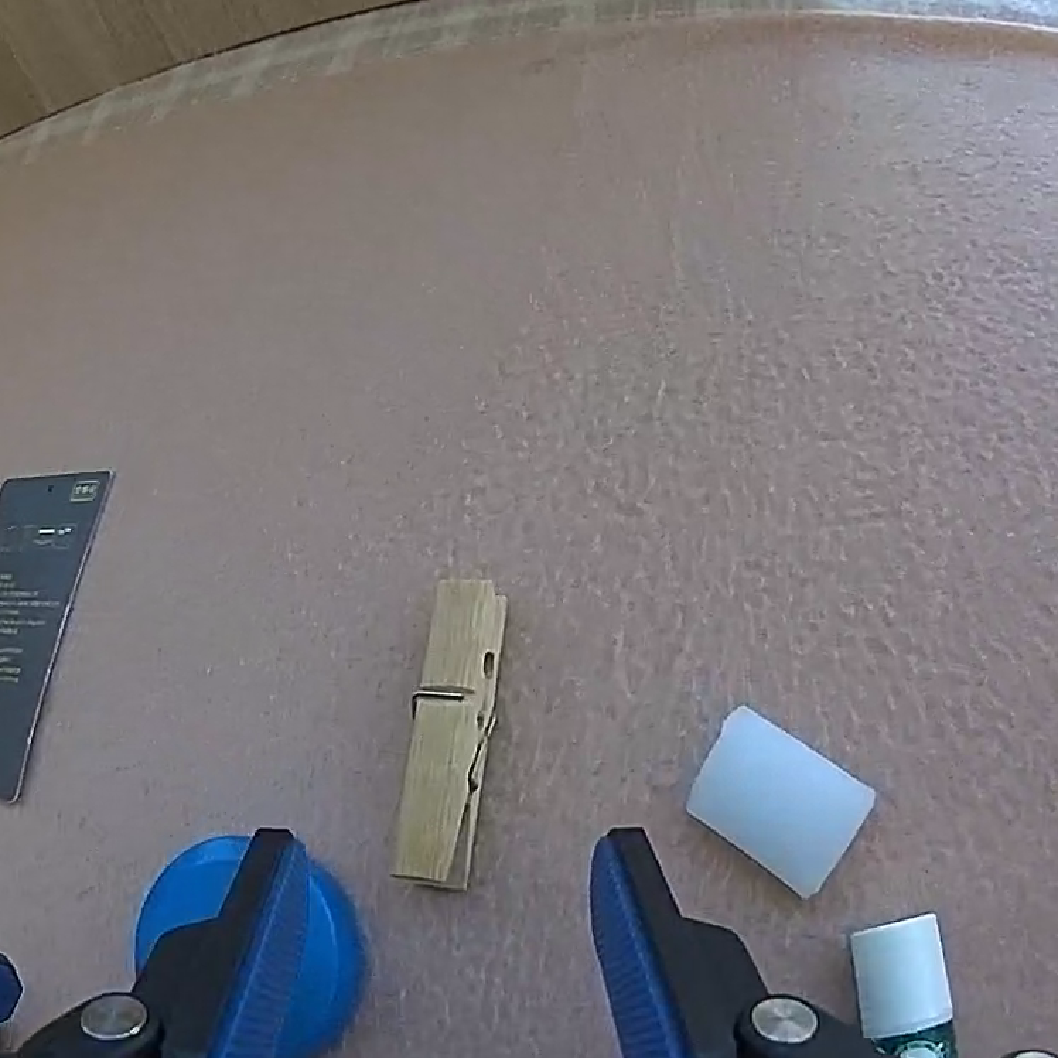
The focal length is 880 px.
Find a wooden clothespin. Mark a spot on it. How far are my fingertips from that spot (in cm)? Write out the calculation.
Where the fingertips would meet: at (452, 868), depth: about 12.9 cm
Wooden clothespin: at (453, 709), depth: about 16.5 cm
Ahead = object depth - fingertip depth = 16.5 - 12.9 = 3.6 cm
Right of the fingertips: about 0.0 cm
Down from the fingertips: about -2.1 cm
Total distance = sqrt(ahead^2 + right^2 + down^2) = sqrt(3.6^2 + 0.0^2 + (-2.1)^2) = 4.2 cm
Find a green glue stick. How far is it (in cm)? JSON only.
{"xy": [893, 958], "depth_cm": 11.9}
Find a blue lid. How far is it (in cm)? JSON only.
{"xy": [185, 894], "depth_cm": 16.7}
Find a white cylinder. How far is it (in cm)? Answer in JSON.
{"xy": [767, 792], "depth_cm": 13.9}
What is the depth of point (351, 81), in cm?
28.2
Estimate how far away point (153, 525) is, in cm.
22.7
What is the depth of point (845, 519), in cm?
16.0
